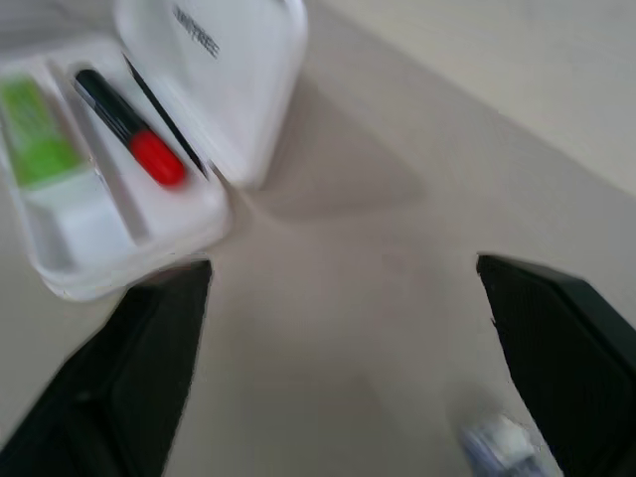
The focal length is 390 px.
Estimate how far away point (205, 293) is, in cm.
9.9
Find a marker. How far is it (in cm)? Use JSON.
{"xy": [122, 119], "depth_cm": 20.8}
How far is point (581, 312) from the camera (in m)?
0.065
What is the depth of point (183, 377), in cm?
8.0
